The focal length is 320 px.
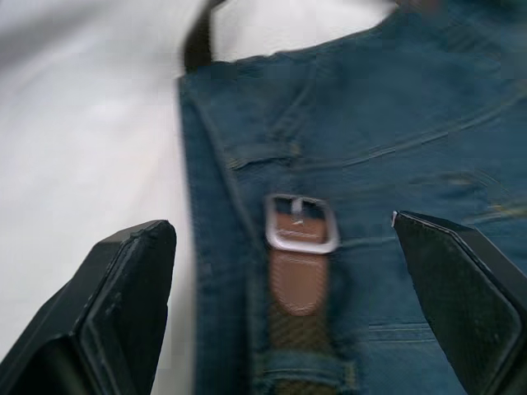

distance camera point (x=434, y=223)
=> Measured from the camera, point (x=434, y=223) is 83 millimeters away.
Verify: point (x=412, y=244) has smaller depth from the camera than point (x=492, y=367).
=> No
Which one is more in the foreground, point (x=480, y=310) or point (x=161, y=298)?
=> Comparing point (x=480, y=310) and point (x=161, y=298), the smaller distance from the camera belongs to point (x=480, y=310).
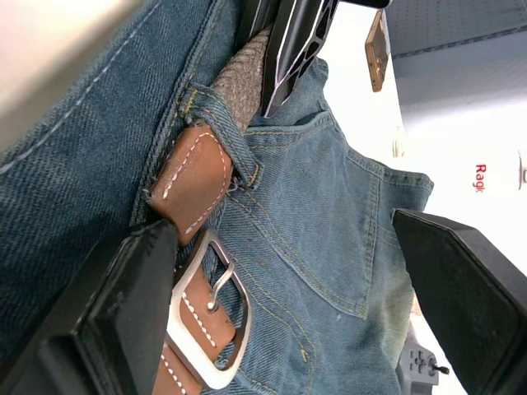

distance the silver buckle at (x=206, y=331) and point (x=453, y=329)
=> Between the silver buckle at (x=206, y=331) and point (x=453, y=329), the distance is 72 millimeters.
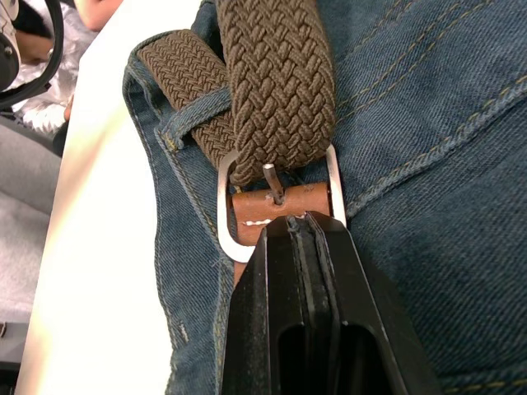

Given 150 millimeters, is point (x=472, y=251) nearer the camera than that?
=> Yes
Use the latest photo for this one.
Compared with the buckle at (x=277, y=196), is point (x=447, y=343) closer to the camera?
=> Yes
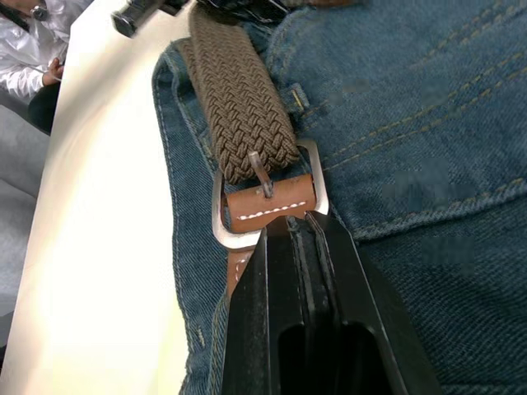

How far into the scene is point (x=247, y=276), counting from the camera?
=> From where the picture was taken, point (x=247, y=276) is about 68 millimeters away.
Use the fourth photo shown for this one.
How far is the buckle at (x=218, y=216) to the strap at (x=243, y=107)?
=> The straight-line distance between the buckle at (x=218, y=216) and the strap at (x=243, y=107) is 41 millimeters.
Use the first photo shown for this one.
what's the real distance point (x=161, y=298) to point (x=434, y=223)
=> The vector from point (x=161, y=298) to point (x=434, y=223) has a length of 74 millimeters.
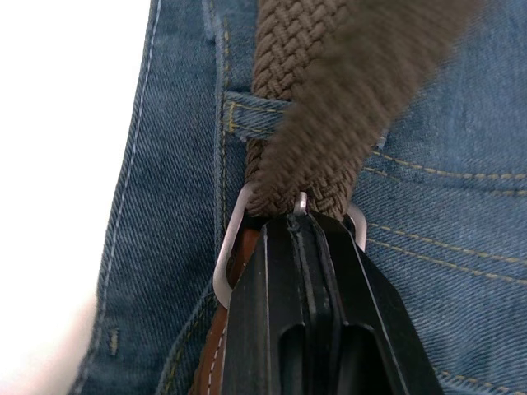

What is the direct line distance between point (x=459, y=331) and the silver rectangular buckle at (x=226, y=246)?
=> The distance separating point (x=459, y=331) and the silver rectangular buckle at (x=226, y=246) is roughly 73 millimeters.
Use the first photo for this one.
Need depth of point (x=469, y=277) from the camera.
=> The depth of point (x=469, y=277) is 67 millimeters.
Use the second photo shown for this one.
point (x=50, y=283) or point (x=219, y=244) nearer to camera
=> Of point (x=50, y=283) and point (x=219, y=244), the one in front from the camera's view is point (x=50, y=283).
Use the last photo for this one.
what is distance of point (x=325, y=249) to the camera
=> The estimated depth of point (x=325, y=249) from the camera is 68 millimeters.
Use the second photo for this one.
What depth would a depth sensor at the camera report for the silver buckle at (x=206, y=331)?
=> Looking through the camera, the silver buckle at (x=206, y=331) is about 106 millimeters away.
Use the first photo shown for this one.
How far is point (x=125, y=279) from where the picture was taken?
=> Along the camera's viewing axis, point (x=125, y=279) is 65 millimeters out.
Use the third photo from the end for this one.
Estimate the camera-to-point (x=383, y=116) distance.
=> From the lens, point (x=383, y=116) is about 103 millimeters away.
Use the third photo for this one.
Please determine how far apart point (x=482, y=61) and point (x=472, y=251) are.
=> Point (x=482, y=61) and point (x=472, y=251) are 53 millimeters apart.
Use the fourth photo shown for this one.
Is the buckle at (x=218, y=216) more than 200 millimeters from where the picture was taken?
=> No
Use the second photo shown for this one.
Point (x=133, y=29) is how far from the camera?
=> The range from the camera to point (x=133, y=29) is 94 millimeters.
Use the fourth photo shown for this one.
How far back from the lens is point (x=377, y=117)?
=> The distance from the camera to point (x=377, y=117) is 110 millimeters.
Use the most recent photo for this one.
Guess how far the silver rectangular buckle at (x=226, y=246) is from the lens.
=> The z-distance from the camera to the silver rectangular buckle at (x=226, y=246) is 87 millimeters.
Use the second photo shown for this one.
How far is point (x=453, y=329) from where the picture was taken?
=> From the lens, point (x=453, y=329) is about 73 millimeters away.
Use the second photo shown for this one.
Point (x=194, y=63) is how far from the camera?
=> Seen from the camera, point (x=194, y=63) lies at a depth of 116 millimeters.
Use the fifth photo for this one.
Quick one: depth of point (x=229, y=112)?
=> Looking through the camera, point (x=229, y=112) is about 93 millimeters away.
